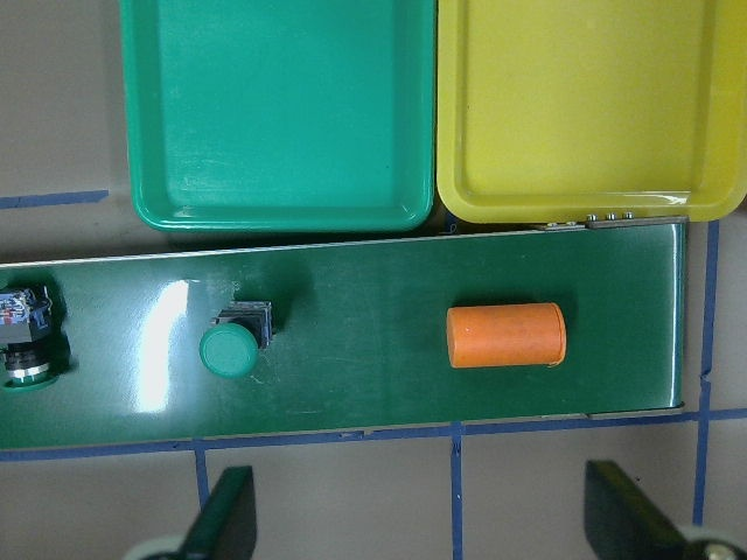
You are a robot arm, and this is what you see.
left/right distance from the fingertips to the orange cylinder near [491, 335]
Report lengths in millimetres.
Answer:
Something like 73 mm to the right.
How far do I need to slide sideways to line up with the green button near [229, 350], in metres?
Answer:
Looks like 0.109 m to the left.
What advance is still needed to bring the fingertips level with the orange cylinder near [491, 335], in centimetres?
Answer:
The orange cylinder near [491, 335] is 24.1 cm ahead.
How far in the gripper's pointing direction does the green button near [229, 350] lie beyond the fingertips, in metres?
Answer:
0.196 m ahead.
